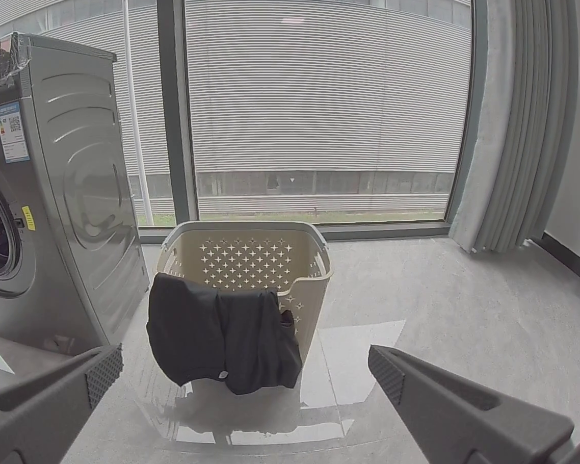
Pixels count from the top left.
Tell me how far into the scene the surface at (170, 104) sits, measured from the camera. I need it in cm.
86.4 cm

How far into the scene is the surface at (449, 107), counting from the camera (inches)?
47.6 in

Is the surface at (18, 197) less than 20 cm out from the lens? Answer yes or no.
no

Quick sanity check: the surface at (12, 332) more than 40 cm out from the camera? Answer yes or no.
yes

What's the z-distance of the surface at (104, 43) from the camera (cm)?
77.8 cm

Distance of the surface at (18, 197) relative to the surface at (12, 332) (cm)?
54.8 cm

